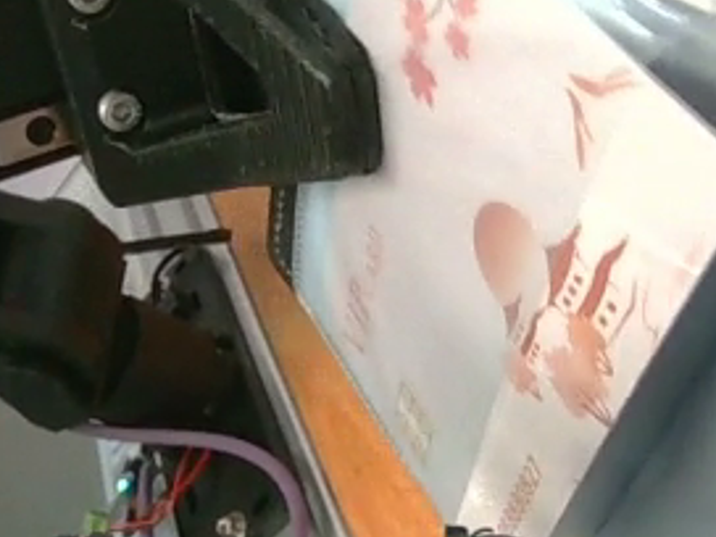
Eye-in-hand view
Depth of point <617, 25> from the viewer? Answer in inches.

3.4

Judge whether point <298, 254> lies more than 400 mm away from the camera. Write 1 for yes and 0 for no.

0

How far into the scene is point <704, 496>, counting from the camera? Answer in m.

0.101

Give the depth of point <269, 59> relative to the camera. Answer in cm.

12.4

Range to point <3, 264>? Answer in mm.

425

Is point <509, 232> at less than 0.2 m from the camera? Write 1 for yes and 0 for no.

1

